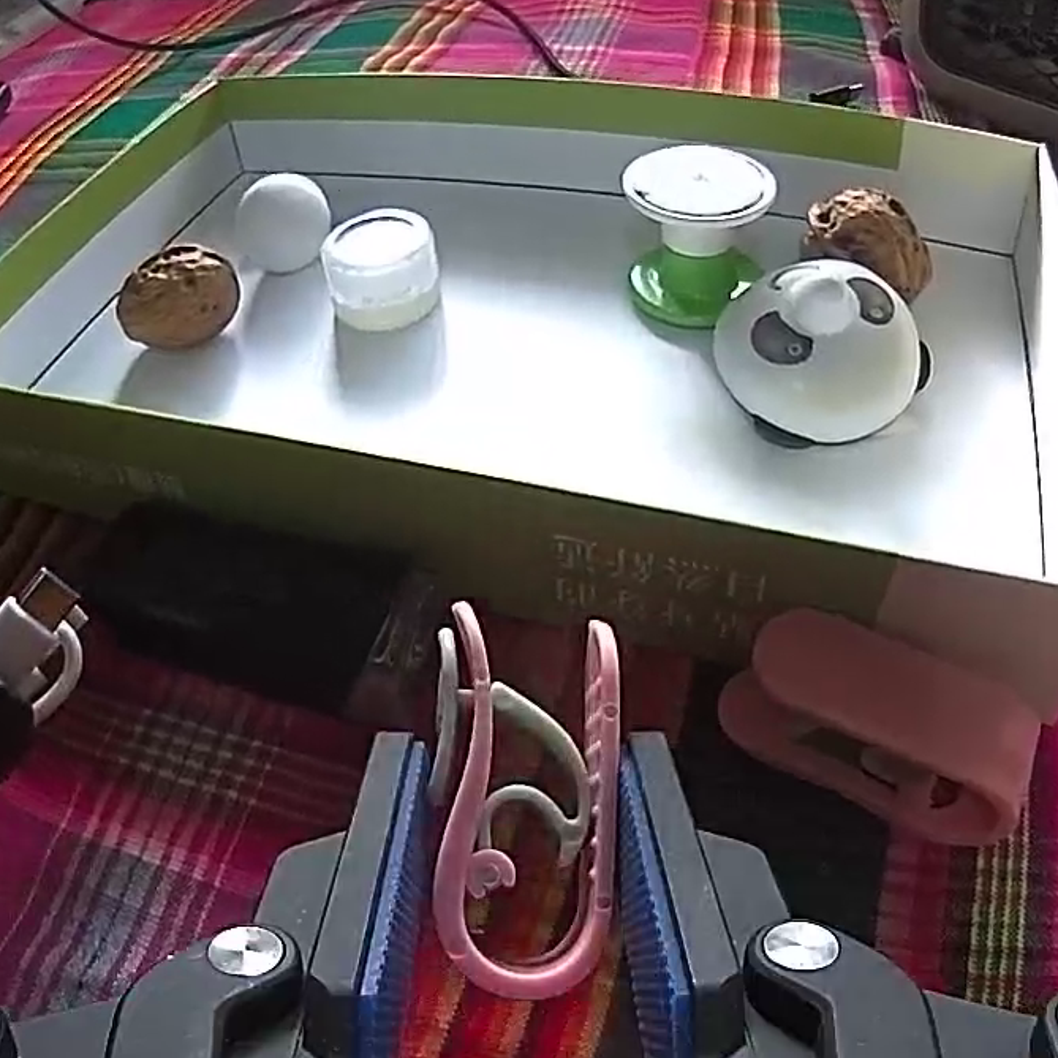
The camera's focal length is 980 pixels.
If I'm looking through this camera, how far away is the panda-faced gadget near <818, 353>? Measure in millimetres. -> 184
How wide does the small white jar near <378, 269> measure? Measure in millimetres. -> 26
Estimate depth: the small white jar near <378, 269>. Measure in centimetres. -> 21.7
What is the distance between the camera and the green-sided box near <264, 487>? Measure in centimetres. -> 16.2
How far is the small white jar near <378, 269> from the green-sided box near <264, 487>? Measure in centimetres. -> 7.6
